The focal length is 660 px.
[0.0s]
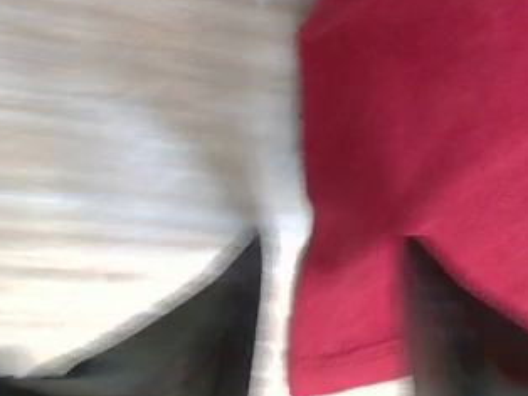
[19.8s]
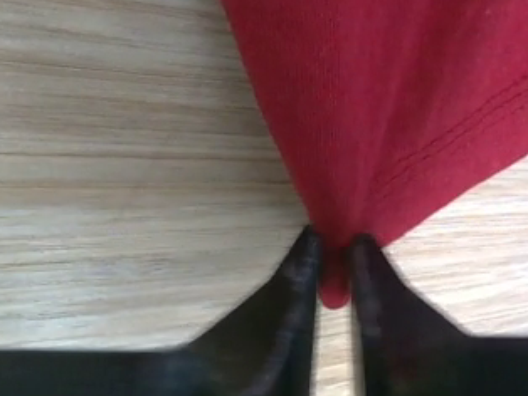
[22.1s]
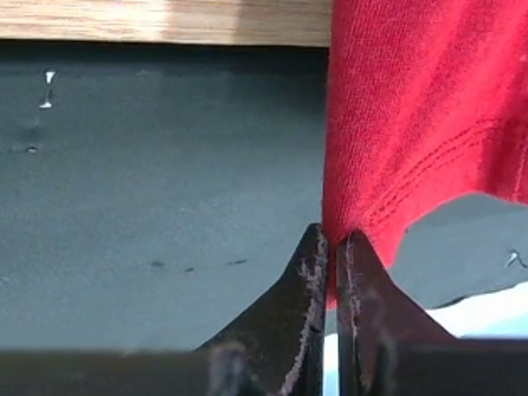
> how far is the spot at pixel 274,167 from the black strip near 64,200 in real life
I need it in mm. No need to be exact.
54 millimeters
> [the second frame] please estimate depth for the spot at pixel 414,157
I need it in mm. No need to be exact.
149 millimeters
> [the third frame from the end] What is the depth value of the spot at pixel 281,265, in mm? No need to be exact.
162 millimeters
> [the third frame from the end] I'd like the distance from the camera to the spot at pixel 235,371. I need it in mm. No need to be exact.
112 millimeters
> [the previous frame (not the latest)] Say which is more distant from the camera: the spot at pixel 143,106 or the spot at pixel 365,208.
The spot at pixel 365,208
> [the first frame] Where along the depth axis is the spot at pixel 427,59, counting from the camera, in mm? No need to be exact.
120 millimeters
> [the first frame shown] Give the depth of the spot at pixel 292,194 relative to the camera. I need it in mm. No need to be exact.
144 millimeters
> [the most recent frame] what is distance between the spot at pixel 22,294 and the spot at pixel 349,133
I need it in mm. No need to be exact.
89 millimeters
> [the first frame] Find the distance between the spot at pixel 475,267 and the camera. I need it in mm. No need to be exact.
171 millimeters
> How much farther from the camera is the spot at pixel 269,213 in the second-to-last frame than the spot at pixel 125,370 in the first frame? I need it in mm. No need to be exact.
67 millimeters
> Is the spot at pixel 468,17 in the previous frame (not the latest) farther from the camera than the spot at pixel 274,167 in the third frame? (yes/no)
No
